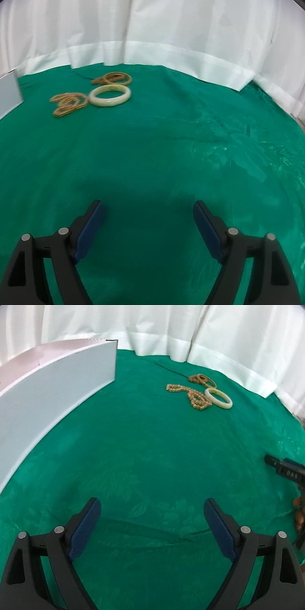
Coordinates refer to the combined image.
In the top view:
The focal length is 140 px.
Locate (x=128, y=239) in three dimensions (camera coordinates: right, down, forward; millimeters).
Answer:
(-19, 68, 97)

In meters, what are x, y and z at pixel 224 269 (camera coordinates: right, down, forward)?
(0.032, 0.050, 0.040)

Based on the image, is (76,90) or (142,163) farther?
(76,90)

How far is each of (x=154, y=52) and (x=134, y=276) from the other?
534mm

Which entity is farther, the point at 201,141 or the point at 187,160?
the point at 201,141

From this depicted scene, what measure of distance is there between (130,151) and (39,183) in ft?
0.369

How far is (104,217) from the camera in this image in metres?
0.107

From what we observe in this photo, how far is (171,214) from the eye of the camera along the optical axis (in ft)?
0.377

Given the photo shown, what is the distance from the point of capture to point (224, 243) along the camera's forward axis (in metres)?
0.060

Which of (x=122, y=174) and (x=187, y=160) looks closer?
(x=122, y=174)

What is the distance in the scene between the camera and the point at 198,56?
1.154ft

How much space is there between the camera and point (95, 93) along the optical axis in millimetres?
245

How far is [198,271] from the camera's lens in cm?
8.1

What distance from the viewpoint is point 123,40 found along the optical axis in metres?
0.358

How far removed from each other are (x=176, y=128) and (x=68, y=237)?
6.98 inches

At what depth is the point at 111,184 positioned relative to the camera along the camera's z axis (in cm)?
12.9

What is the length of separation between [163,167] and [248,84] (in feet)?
1.906
